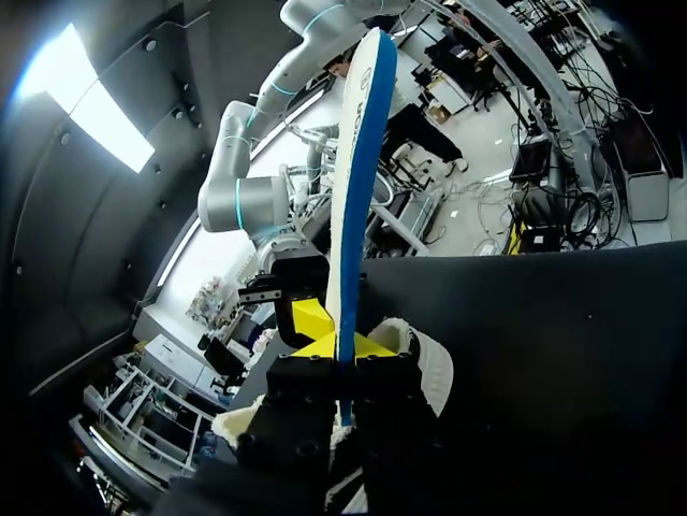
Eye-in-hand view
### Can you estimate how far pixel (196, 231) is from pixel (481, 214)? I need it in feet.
Approx. 16 feet.

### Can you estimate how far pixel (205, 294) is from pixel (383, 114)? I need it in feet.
Approx. 16 feet.

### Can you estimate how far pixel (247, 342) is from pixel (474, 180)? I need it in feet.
Approx. 14 feet.

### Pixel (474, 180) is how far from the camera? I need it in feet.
Approx. 5 feet.

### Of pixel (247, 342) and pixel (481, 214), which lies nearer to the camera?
Pixel (481, 214).

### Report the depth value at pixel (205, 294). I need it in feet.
Approx. 13 feet.

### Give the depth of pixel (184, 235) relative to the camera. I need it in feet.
Approx. 12 feet.

